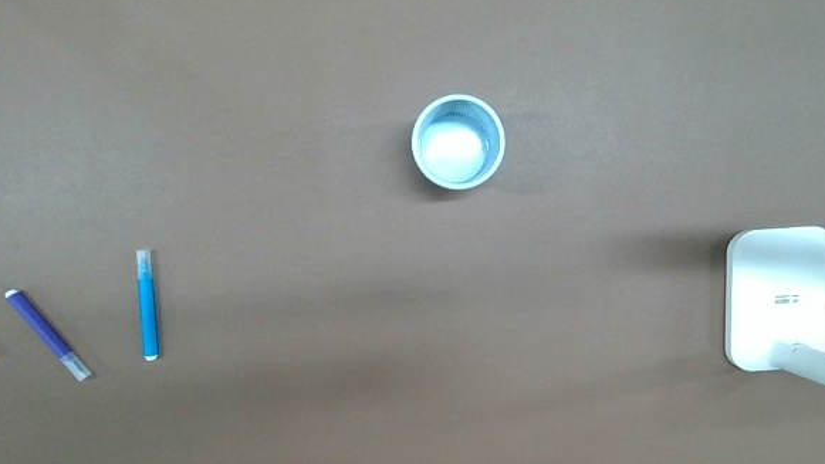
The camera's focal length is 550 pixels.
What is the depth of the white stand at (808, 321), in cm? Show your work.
Actual span ≈ 17.4 cm
Endpoints: (808, 227), (808, 378)
Apparent span = 378 - 227 = 151 px
Depth = focal length * actual span / apparent span = 550 * 17.4 / 151 = 63.4 cm
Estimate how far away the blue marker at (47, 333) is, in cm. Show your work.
Actual span ≈ 13.1 cm
Endpoints: (10, 291), (86, 377)
Apparent span = sqrt((86 - 10)^2 + (377 - 291)^2) = 115 px
Depth = focal length * actual span / apparent span = 550 * 13.1 / 115 = 62.7 cm
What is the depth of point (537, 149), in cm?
62.4
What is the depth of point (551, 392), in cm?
66.9
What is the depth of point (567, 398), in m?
0.671
